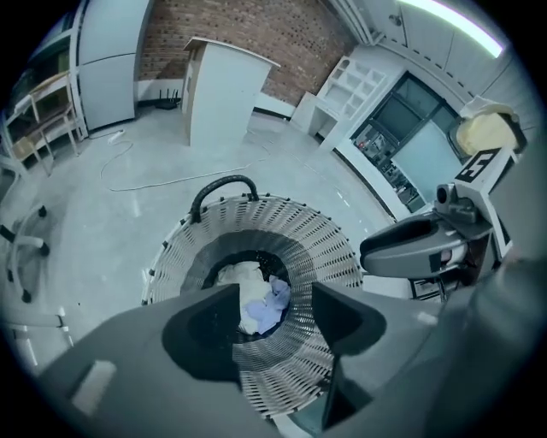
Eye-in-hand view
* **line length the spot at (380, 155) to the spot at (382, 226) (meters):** 1.68
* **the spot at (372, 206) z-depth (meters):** 1.80
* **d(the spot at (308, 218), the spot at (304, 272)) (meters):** 0.21
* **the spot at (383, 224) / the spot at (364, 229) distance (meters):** 0.84
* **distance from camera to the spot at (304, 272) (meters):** 0.42
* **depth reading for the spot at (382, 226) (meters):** 1.60
